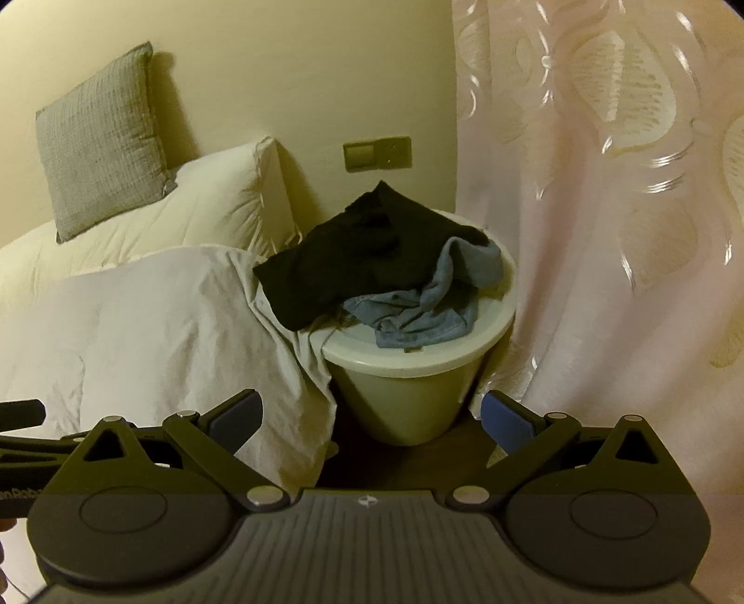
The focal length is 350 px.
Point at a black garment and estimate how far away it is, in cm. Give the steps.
Position in the image: (386, 242)
Edges: (276, 315), (434, 211)
Size in the image = sqrt((434 - 276)**2 + (315 - 211)**2) = 189 px
Physical size ~ 33.7 cm
Distance = focal length * physical size / size in the image = 350 * 33.7 / 189 = 62.4 cm
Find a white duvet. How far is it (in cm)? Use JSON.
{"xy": [148, 338], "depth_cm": 54.0}
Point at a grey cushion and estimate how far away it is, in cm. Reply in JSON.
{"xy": [102, 154], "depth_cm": 54.9}
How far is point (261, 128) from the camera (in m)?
0.724
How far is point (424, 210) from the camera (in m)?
0.629
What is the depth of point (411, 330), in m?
0.583
